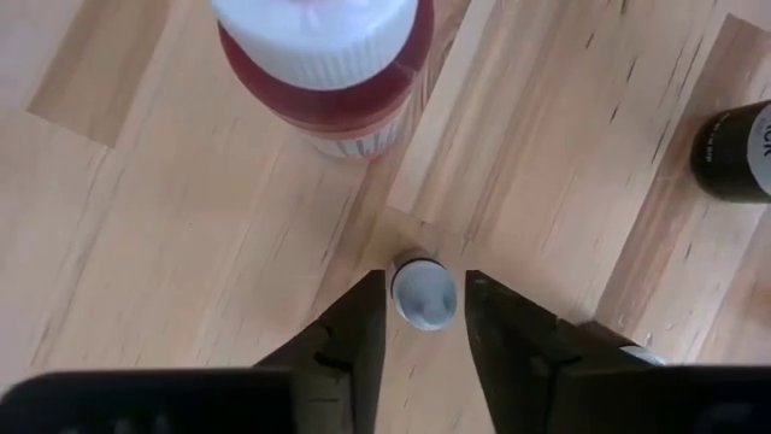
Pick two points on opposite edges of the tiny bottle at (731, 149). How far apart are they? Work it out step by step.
Real span ≈ 3.1 cm
Edges: (731, 110), (731, 200)
Span in pixels = 200 - 110 = 90 px
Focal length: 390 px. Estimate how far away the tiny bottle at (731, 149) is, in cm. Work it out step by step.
Depth = focal length · real span / span in pixels = 390 · 3.1 / 90 = 13.4 cm
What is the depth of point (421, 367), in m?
0.140
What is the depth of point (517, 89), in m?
0.138
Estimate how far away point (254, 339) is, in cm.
13.6
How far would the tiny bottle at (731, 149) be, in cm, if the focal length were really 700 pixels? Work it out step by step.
Depth = focal length · real span / span in pixels = 700 · 3.1 / 90 = 24.1 cm
